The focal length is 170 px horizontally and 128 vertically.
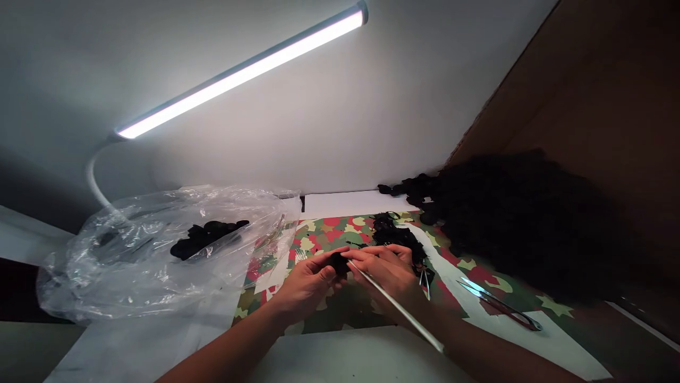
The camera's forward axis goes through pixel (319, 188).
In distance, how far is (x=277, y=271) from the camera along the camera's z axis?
1.130 feet

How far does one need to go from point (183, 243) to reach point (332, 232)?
35.8cm

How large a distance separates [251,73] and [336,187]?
1.426 feet

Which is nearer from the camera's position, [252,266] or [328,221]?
[252,266]

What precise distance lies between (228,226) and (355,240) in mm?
332

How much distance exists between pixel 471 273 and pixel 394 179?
14.01 inches

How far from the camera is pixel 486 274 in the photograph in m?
0.32

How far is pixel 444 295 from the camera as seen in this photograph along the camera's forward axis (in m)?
0.29

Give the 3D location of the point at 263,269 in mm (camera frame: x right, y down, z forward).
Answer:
(-120, 231, 354)

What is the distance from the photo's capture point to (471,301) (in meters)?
0.28

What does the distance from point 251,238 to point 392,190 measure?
0.46 meters

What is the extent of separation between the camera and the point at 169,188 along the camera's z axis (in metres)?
0.51

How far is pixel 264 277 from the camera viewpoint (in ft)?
1.10

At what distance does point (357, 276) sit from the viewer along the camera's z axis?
230 mm

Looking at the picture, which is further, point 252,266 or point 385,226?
point 385,226

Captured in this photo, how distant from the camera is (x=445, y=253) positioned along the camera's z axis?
0.36 meters

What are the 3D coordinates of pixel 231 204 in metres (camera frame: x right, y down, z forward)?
(-0.242, 0.059, 0.453)

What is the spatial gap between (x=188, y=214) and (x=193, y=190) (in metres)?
0.09

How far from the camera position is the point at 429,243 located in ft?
1.27

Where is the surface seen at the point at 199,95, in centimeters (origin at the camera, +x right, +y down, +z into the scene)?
(-16.1, -16.3, 22.1)
